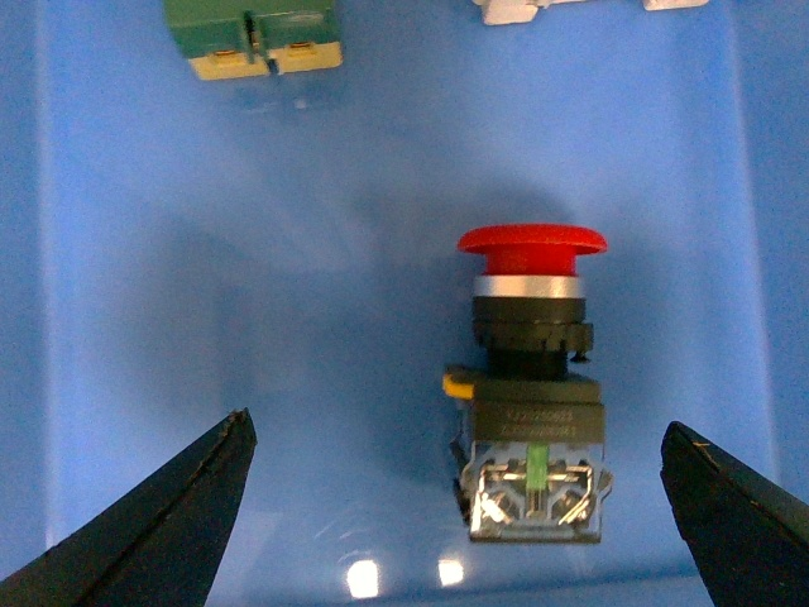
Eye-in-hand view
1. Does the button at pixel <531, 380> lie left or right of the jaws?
Should be right.
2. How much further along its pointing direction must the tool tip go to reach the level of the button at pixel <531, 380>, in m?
0.018 m or so.
